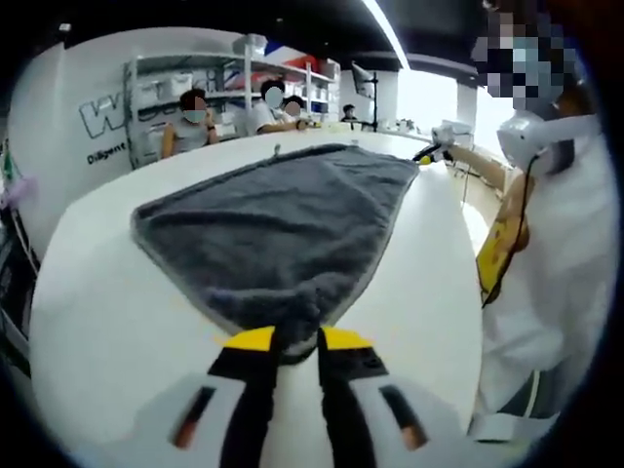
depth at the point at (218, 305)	13.6cm
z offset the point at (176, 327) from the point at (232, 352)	3.7cm
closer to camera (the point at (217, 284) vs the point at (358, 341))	the point at (358, 341)
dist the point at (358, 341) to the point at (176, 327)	12.4cm
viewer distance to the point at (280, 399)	8.4cm
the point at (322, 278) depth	16.1cm
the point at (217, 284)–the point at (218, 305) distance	2.1cm
